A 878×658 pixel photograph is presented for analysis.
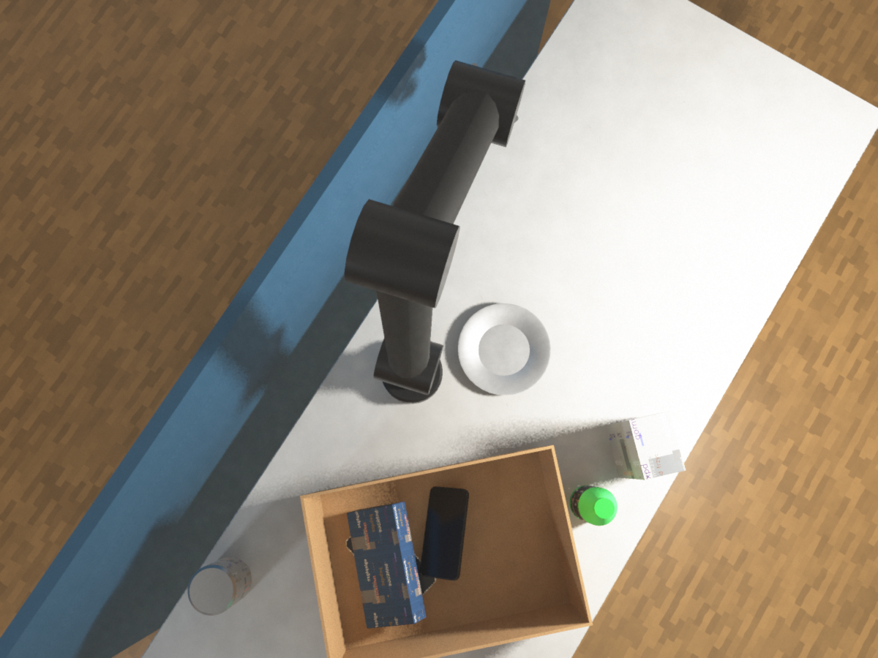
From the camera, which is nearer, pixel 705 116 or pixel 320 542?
pixel 320 542

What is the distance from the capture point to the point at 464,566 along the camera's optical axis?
1336 millimetres

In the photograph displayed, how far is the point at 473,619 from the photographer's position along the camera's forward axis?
4.341ft

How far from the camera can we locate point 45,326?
2.071 meters

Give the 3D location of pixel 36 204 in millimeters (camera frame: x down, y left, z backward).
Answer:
(-325, 1049, -2122)

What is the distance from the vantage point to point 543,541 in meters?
1.343

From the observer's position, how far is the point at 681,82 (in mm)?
1474

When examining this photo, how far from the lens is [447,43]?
1234 mm

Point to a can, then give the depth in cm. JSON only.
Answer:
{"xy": [219, 585], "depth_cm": 122.8}

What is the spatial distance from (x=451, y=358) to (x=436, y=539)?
30.1 cm

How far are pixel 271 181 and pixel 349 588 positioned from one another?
117.7 cm

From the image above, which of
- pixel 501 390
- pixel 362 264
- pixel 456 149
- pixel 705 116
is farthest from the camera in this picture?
pixel 705 116

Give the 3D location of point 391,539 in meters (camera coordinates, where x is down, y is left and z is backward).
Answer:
(0.331, 0.074, -1.275)

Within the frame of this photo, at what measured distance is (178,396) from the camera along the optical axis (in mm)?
1058

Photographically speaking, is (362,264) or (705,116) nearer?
(362,264)

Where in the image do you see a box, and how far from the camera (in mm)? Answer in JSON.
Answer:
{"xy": [386, 566], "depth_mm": 1277}

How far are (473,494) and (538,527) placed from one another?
4.68 inches

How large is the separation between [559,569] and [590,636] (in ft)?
2.378

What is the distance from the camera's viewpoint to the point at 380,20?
7.236 ft
